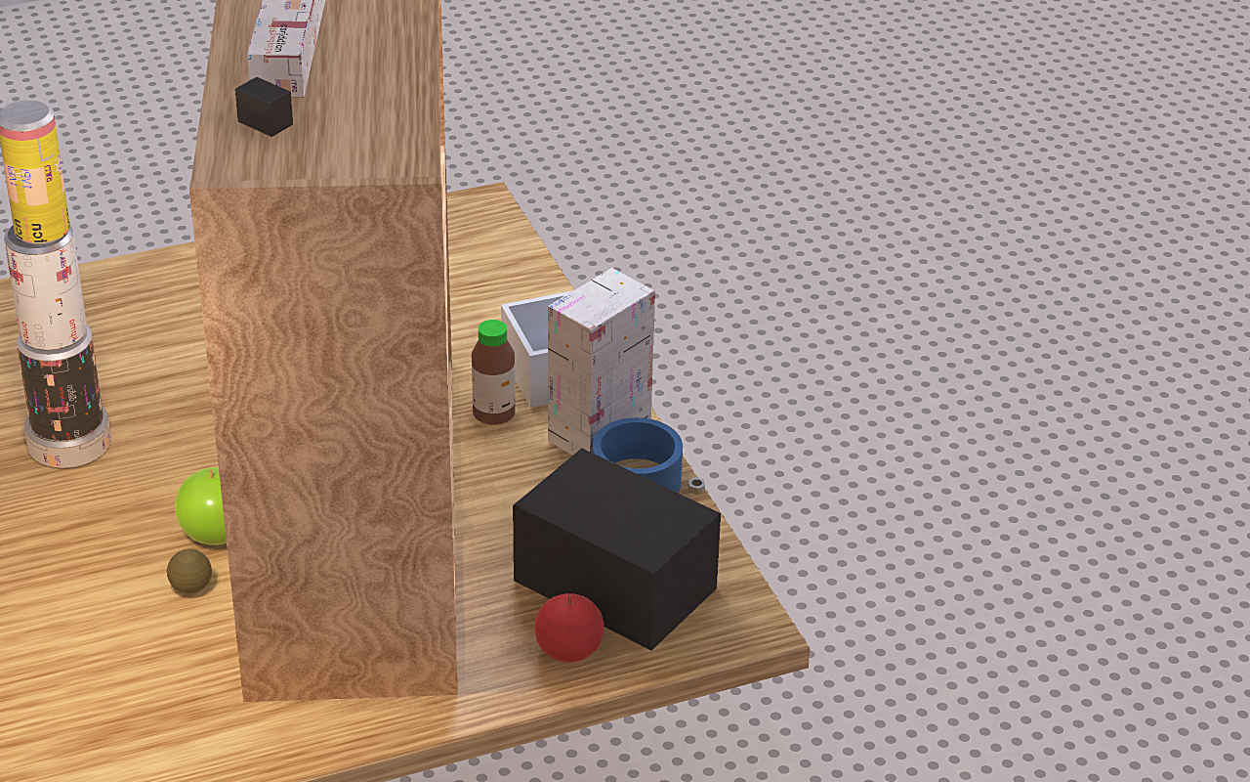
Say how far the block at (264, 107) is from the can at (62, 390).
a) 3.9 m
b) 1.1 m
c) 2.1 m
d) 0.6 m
d)
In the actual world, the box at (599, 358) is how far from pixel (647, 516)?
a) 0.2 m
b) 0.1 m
a)
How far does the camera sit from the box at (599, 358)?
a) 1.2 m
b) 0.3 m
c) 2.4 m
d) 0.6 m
c)
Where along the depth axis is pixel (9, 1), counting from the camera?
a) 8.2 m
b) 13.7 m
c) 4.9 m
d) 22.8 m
c)
